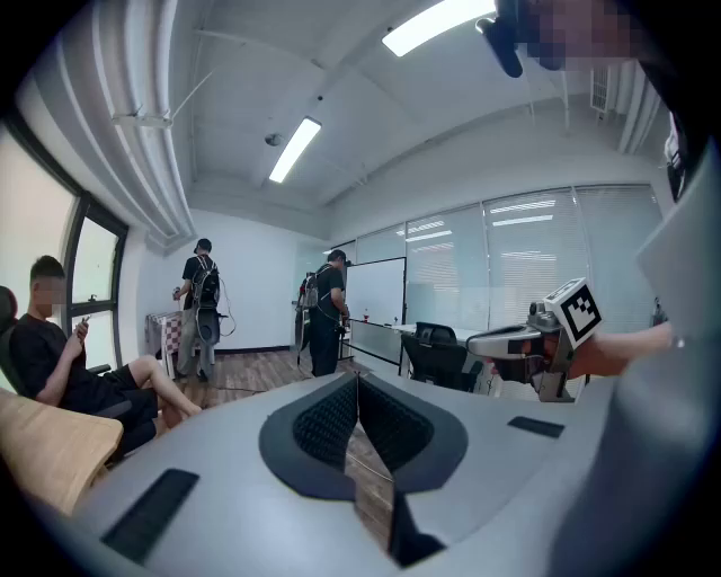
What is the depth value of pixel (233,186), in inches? Its depth is about 94.9 inches.
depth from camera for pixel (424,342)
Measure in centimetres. Close to 108.7 centimetres.
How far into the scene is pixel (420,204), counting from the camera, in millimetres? I'd say 2191 millimetres.
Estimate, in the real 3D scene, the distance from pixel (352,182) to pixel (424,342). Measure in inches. About 121.7 inches, straight-line.
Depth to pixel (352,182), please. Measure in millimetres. About 2927 millimetres from the camera.
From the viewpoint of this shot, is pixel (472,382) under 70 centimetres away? no
